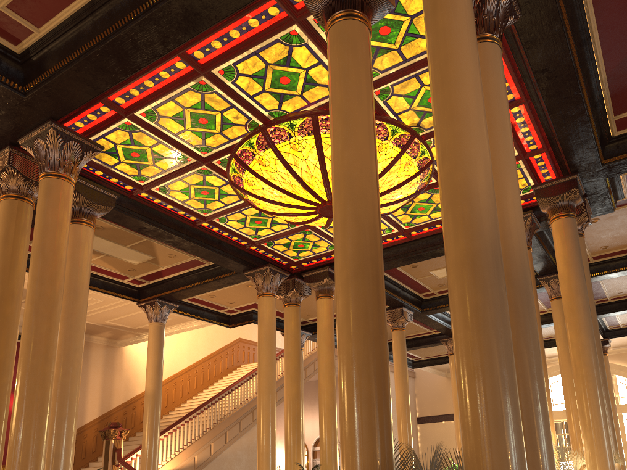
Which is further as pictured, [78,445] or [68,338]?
[78,445]

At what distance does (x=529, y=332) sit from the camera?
144 inches

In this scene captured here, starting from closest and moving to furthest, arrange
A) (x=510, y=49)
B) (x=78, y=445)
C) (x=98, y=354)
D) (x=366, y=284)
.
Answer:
(x=366, y=284), (x=510, y=49), (x=78, y=445), (x=98, y=354)

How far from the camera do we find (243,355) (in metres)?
21.8

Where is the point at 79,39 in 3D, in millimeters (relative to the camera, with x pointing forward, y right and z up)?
(5729, -2242, 1814)

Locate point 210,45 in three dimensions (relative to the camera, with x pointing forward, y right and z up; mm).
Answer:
(5952, -1049, 1875)

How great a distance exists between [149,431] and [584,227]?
9.30 m

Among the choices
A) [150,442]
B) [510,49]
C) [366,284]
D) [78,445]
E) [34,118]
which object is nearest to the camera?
[366,284]

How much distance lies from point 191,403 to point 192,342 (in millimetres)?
2432

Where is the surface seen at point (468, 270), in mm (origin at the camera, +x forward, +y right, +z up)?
(3153, 921, -206)

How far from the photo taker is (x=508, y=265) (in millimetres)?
3874

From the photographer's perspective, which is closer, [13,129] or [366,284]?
[366,284]

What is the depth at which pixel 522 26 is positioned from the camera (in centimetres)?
533

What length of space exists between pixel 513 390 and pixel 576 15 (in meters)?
4.26

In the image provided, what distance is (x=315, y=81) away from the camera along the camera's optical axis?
21.1 ft

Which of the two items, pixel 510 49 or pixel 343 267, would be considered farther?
pixel 510 49

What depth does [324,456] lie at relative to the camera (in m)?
9.45

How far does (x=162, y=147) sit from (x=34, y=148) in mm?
1486

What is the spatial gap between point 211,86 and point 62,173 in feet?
6.44

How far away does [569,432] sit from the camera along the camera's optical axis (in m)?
10.2

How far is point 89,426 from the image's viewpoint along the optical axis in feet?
50.9

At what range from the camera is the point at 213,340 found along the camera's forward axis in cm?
2067

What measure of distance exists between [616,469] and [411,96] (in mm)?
5789
